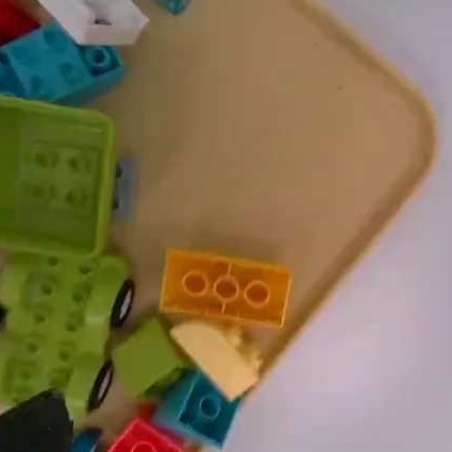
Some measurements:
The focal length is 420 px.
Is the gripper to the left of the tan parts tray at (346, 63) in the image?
yes
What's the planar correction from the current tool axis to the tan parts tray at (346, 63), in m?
To center the tan parts tray at (346, 63) on the tool axis, the gripper moves 0.041 m to the right and 0.069 m up.
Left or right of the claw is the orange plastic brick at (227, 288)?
Left, that's it.
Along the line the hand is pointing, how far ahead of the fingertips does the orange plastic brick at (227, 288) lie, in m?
Around 0.119 m to go.
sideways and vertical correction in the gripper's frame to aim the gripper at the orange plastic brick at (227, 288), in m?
The gripper should go 0.023 m to the left and 0.037 m down.
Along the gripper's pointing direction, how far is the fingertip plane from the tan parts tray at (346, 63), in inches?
Close to 6.9 in.
